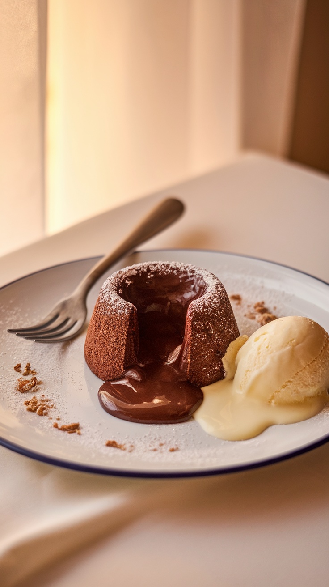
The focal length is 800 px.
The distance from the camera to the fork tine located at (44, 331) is 42 cm.
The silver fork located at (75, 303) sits 44 cm from the camera.
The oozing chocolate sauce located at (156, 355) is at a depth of 40 cm.
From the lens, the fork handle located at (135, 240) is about 50 cm away.
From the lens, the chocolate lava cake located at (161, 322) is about 42 cm away.
